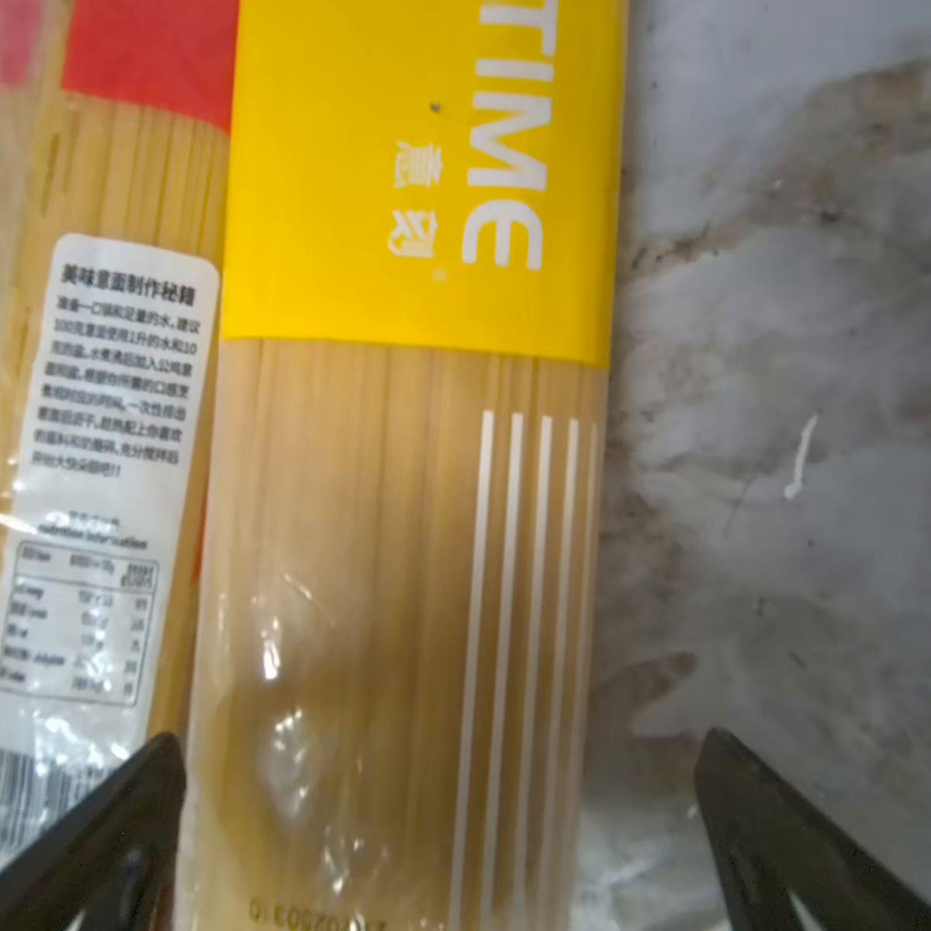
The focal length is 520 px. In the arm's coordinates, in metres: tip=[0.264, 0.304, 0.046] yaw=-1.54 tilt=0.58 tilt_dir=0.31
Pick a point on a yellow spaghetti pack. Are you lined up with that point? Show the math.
Yellow spaghetti pack: at (393, 565)
Spot straight below the gripper: (437, 753)
Error right in the image ≈ -0.008 m
Error up in the image ≈ 0.033 m
Image right, in the arm's axes = (cos(yaw), sin(yaw)) = (cos(-1.54), sin(-1.54)) = (0.031, -1.000)
Image up, in the arm's axes = (-sin(yaw), cos(yaw)) = (1.000, 0.031)
Move = error right × image right + error up × image up = -0.008 × (0.031, -1.000) + 0.033 × (1.000, 0.031) = (0.033, 0.009) m
New position = tip + move = (0.264, 0.304) + (0.033, 0.009) = (0.297, 0.313) m
Length of the move = √(0.033² + 0.009²) = 0.034 m
Lined up (within 0.02 m)? 0.034 ≥ 0.02, so no
